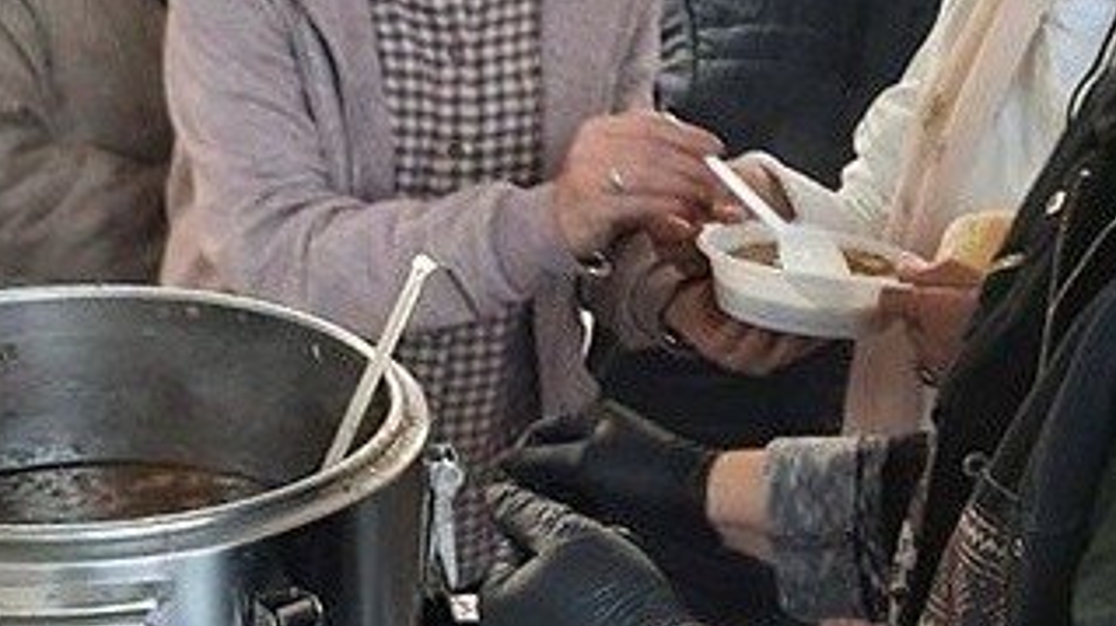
- Report the depth value at the black glove at (578,617). Report lengths in meters. Roughly is fine.
- About 1.6 meters
- How long would a straight line from the woman wearing eyeglasses at (792,64) to the metal ladle at (376,361) be? Report lengths in meters. Roughly is fine.
- About 1.3 meters
- Is the point at (523,162) less than 5.3 meters from the camera?
- Yes
- Estimate how far the point at (120,561) lies from the black glove at (578,617) in the physical scene. Report lengths in meters. Roughly is fine.
- About 0.3 meters
- Would you say the metal ladle at (376,361) sits under 2.1 meters away from the camera?
- Yes
- Tell me whether the woman wearing eyeglasses at (792,64) is closer to the camera than the point at (669,176).
- No
- How far does the point at (120,561) lie from the point of view of this shot? Report lengths in meters. Roughly is fine.
- About 1.4 meters
- how about the point at (799,113), is it farther than 1 meter from the camera
- Yes
